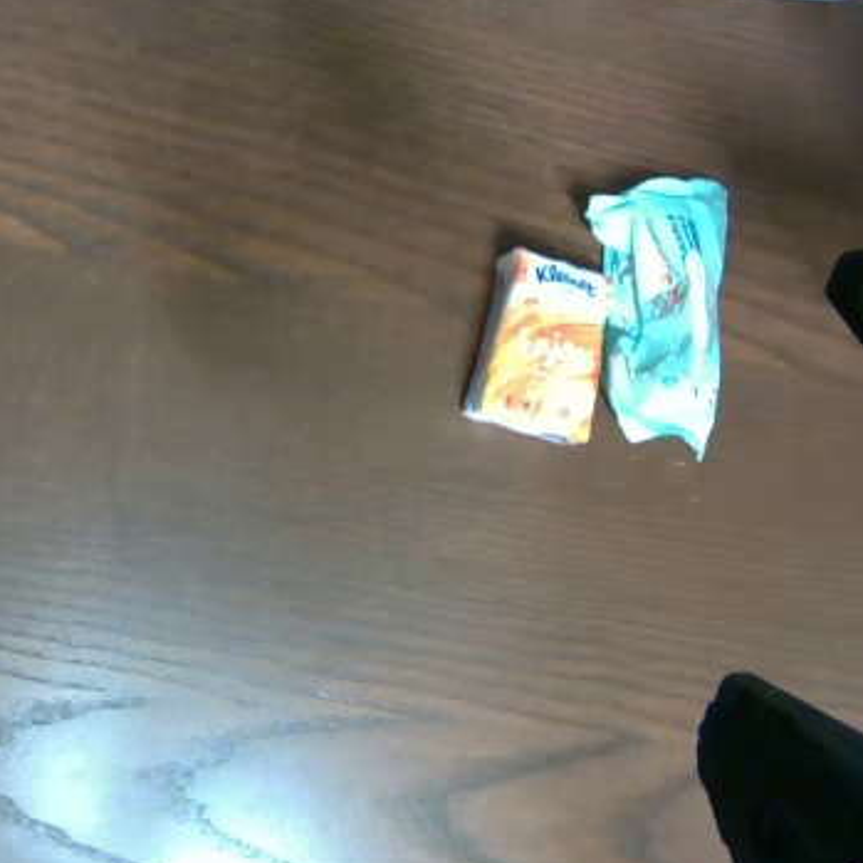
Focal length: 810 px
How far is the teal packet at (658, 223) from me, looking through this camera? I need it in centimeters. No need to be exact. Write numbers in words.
Thirty-four centimetres.
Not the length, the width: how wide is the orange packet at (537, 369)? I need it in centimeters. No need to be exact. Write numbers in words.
Five centimetres.
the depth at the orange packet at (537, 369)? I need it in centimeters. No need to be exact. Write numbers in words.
Thirty-three centimetres.
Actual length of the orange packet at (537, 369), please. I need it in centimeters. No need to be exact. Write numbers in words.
Seven centimetres.
